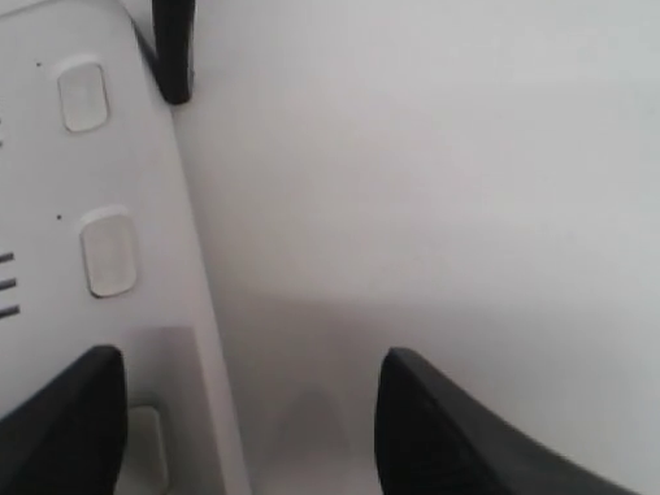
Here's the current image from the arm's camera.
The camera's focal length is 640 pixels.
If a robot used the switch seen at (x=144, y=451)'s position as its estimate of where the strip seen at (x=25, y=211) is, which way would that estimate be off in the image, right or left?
right
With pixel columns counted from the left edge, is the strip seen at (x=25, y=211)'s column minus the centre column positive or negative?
negative
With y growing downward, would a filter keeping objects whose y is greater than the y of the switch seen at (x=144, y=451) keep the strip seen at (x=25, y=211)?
no
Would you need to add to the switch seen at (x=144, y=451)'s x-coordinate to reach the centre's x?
yes
